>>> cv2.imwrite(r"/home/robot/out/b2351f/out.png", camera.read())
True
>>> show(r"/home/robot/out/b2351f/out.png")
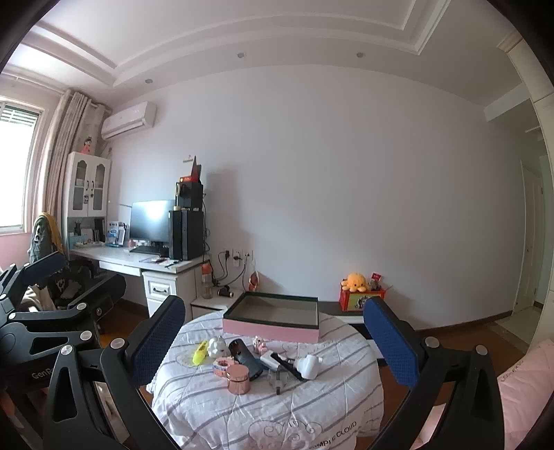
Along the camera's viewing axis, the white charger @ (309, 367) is 38 centimeters out.
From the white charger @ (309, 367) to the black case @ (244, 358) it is 15 centimeters.
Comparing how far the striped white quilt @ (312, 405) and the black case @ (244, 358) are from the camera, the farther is the black case.
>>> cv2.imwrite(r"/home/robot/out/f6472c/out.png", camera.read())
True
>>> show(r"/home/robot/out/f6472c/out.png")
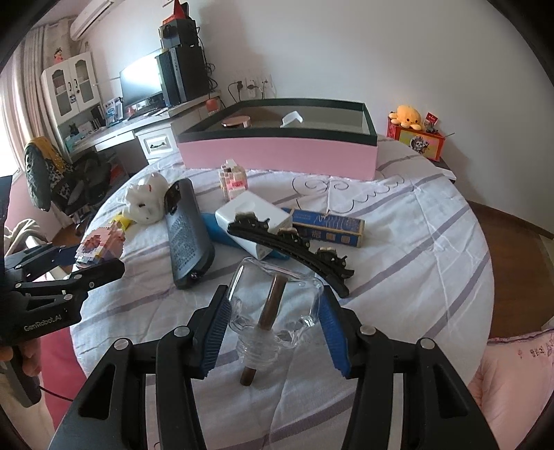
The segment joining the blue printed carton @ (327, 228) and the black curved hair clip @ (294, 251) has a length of 6 centimeters.
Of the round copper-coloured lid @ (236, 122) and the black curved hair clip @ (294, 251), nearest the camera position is the black curved hair clip.
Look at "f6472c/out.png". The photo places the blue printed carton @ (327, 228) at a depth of 17 centimeters.
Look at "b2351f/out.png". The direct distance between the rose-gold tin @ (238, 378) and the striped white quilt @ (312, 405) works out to 15 centimeters.
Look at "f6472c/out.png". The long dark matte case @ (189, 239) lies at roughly 16 centimeters from the camera.
